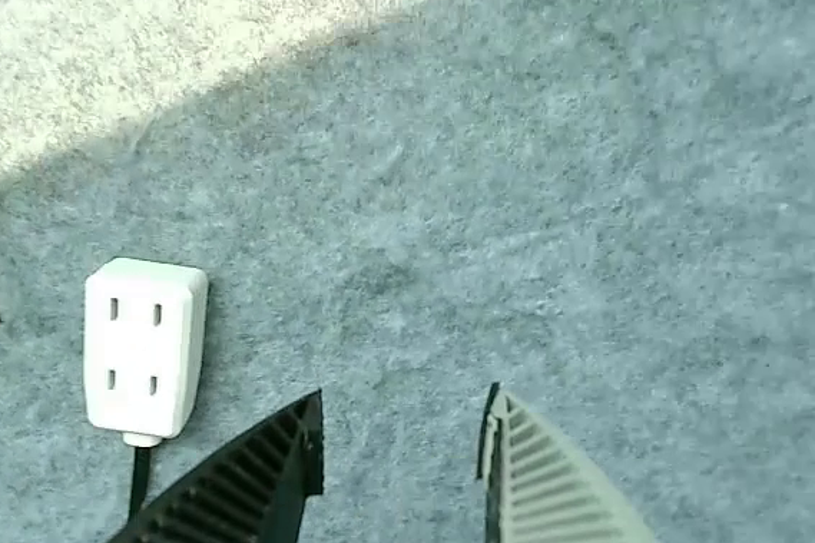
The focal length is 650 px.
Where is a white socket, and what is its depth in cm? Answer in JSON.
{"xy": [145, 347], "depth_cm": 18.3}
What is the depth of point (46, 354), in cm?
20.6
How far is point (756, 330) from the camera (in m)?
0.20
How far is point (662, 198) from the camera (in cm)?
19.1
